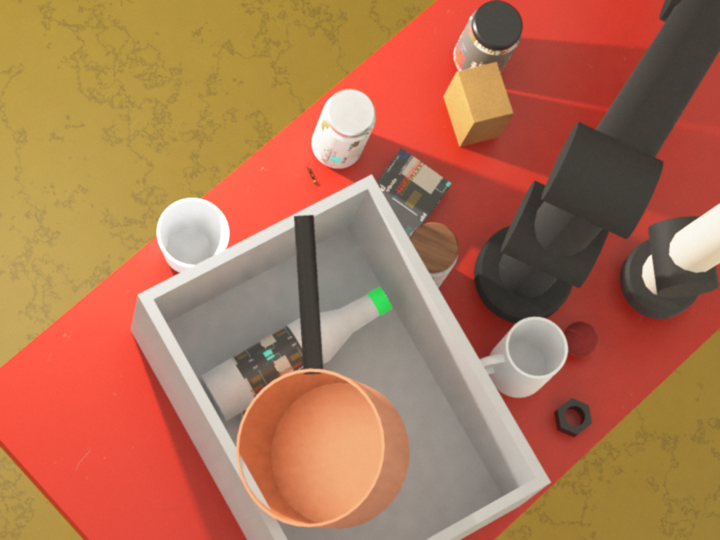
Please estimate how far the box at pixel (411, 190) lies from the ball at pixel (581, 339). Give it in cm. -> 27
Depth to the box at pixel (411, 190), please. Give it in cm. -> 277
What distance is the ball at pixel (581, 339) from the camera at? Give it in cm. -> 274
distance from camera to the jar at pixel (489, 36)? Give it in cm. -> 273
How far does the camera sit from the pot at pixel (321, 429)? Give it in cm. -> 258
